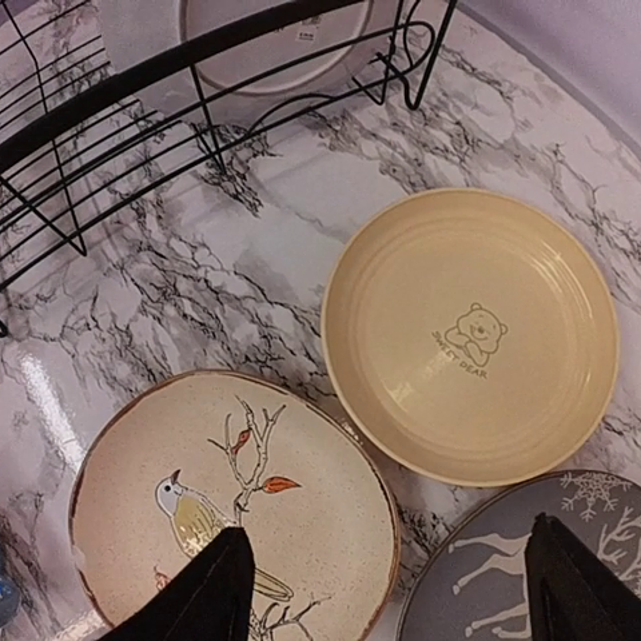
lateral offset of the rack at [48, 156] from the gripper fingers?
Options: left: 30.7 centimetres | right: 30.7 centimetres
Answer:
left: 30.7 centimetres
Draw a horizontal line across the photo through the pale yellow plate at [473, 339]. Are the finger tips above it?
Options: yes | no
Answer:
no
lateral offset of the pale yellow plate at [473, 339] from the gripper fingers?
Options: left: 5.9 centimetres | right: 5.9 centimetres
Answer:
right: 5.9 centimetres
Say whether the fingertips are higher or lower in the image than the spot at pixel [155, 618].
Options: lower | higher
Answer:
higher
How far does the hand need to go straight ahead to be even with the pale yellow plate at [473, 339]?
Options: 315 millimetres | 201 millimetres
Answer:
201 millimetres
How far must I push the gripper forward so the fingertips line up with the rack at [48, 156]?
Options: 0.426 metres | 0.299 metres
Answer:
0.299 metres
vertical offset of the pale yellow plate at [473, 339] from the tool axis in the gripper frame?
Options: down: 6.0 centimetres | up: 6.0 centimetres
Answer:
down: 6.0 centimetres
